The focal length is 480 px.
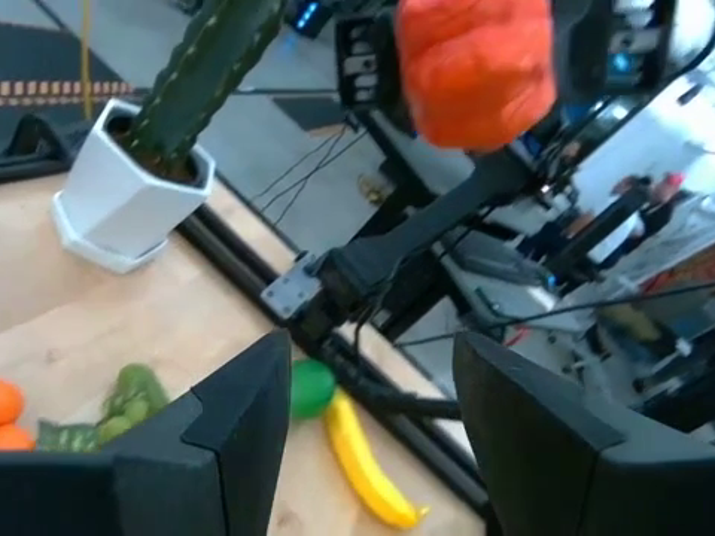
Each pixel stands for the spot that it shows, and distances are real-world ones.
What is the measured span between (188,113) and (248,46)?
9.0cm

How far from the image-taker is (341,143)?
422.2 centimetres

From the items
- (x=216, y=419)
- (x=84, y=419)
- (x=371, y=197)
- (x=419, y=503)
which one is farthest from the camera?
(x=371, y=197)

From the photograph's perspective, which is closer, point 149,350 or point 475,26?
point 475,26

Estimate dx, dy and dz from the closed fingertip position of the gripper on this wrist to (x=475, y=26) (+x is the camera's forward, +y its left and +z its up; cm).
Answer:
(6.3, -3.9, 10.5)

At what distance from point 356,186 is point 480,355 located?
3848 mm

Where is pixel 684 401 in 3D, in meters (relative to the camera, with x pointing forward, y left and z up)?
(0.544, -0.355, -0.145)

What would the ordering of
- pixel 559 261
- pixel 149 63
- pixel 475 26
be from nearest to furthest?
pixel 475 26 → pixel 149 63 → pixel 559 261

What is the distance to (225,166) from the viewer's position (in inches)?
107.01

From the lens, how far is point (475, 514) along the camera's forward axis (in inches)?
26.14

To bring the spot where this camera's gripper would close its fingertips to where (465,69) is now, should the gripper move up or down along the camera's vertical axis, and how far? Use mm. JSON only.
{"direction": "up", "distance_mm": 91}

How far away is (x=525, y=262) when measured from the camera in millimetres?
1450

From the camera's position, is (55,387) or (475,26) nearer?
(475,26)

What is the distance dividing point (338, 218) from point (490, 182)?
2610 mm

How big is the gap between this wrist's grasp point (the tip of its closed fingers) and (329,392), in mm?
456

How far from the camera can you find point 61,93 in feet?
6.800

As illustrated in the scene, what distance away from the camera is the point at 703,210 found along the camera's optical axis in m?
4.596

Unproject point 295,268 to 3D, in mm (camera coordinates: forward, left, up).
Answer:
(743, 97, -1)

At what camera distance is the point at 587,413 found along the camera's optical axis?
69mm

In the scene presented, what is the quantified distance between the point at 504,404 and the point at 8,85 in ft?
7.938

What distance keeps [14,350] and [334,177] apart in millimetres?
3393

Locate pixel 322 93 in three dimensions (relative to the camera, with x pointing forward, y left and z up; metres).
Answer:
(4.880, 0.361, 1.771)

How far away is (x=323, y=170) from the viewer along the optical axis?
3656 mm

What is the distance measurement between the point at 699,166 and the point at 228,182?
4.283 m

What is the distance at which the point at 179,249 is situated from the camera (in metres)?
0.628

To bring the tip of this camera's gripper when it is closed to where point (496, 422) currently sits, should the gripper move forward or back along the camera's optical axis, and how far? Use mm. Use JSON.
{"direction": "back", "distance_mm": 25}

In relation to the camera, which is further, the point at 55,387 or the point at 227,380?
the point at 55,387
